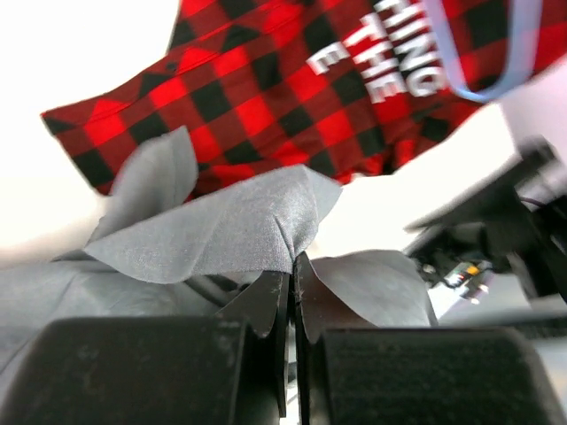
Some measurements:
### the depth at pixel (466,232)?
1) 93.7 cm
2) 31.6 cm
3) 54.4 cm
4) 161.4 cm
3

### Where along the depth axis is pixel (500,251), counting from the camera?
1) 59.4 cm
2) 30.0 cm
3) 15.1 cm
2

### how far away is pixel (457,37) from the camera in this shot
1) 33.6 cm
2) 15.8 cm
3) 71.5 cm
1

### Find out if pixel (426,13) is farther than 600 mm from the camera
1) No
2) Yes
1

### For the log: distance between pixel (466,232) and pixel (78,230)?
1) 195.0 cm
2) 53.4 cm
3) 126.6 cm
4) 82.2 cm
2

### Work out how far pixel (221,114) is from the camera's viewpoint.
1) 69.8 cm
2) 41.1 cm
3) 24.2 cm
2

